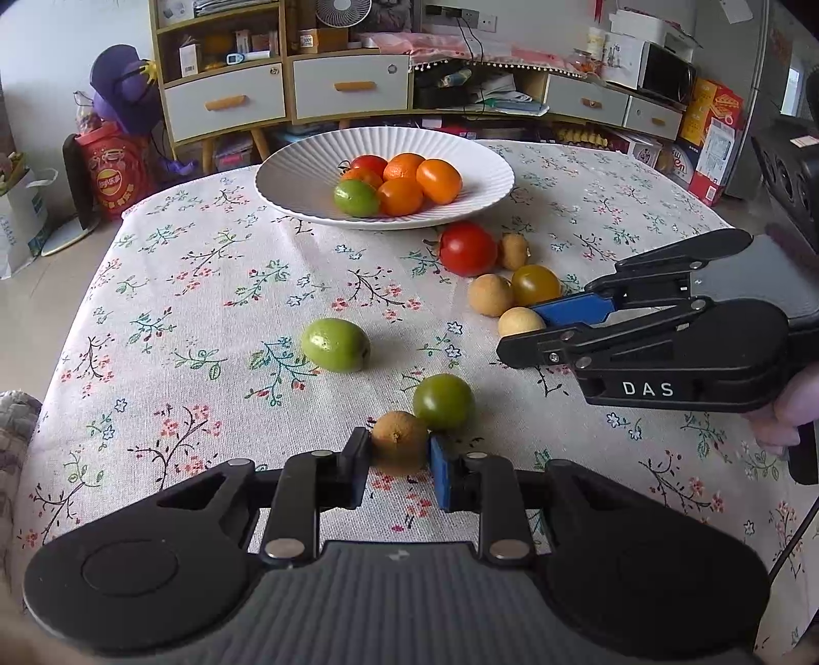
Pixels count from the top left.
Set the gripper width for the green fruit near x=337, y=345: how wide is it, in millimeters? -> 36 mm
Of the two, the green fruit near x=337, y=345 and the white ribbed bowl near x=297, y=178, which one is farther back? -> the white ribbed bowl
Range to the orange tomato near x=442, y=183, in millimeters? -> 264 mm
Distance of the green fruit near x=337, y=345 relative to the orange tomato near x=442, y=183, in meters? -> 0.159 m
